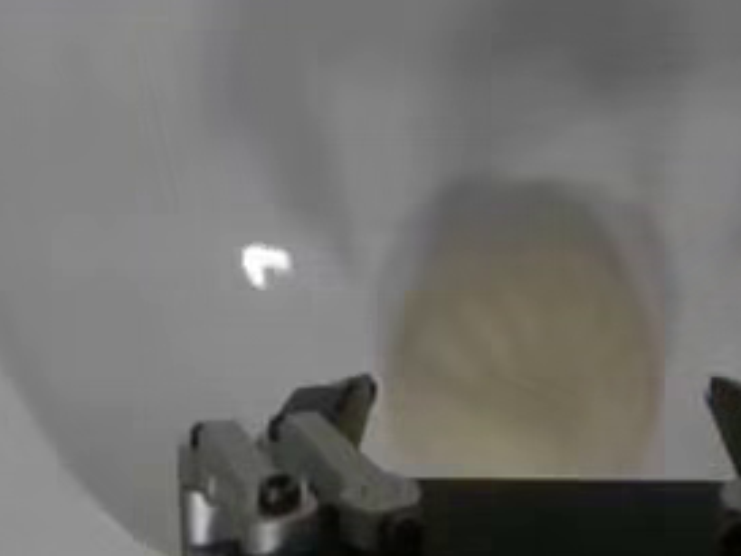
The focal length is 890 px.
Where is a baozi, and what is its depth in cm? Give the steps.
Position in the image: (525, 321)
Edge pixels: (394, 326), (666, 326)
Size in pixels = 666 - 394 = 272 px
True size ≈ 8.1 cm
Distance = focal length * true size / size in pixels = 890 * 8.1 / 272 = 26.5 cm
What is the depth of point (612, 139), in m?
0.261
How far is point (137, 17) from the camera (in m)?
0.236
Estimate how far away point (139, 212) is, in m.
0.243
